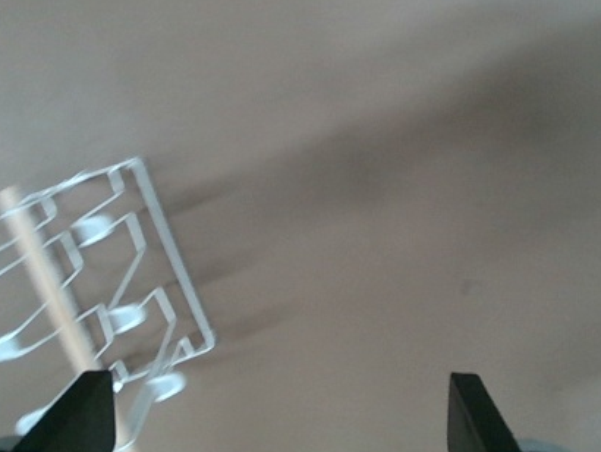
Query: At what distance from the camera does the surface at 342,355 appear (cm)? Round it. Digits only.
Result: 68
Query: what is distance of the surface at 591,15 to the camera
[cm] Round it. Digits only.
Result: 61
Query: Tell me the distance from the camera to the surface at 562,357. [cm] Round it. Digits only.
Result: 70
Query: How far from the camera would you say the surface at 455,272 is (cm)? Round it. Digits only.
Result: 67
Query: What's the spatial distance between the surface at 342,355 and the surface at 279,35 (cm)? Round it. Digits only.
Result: 37
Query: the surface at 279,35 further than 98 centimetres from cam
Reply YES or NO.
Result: NO
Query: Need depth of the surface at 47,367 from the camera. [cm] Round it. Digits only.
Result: 66
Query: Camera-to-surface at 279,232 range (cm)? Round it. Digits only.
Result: 64
